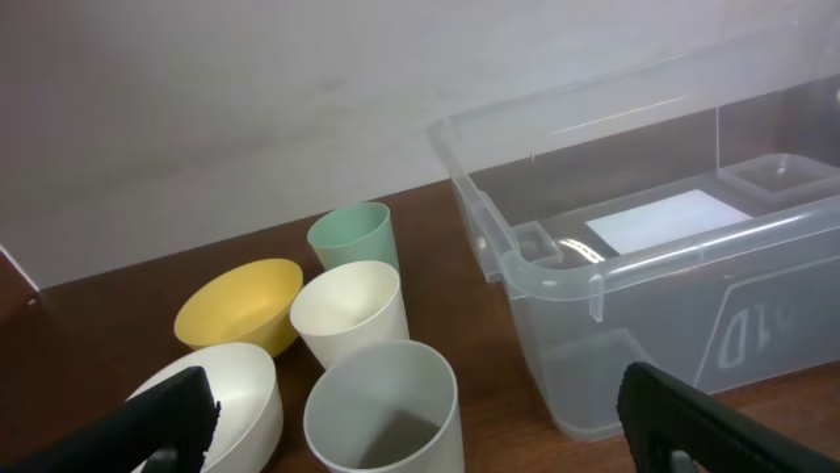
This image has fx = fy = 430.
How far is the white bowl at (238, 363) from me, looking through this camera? 32.6 centimeters
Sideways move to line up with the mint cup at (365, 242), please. left: 4.5 centimeters
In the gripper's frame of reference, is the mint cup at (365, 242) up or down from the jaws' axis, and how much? down: 8.3 centimeters
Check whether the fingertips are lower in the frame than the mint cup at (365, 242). yes
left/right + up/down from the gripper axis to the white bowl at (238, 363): left: 14.1 centimeters, down: 15.8 centimeters
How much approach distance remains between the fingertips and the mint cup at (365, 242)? 23.6 centimeters
